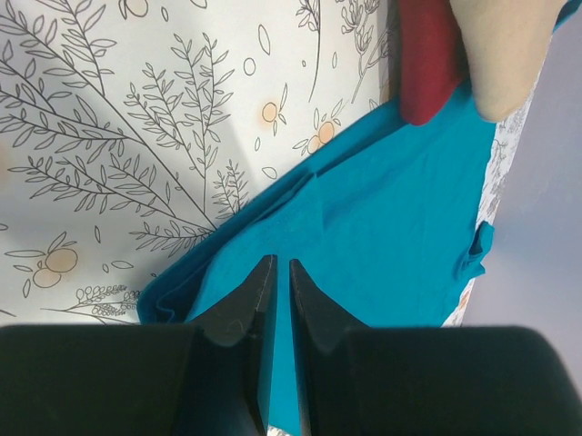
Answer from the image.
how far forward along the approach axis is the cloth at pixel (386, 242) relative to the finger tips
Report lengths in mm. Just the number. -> 99
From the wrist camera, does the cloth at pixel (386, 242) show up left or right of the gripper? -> right
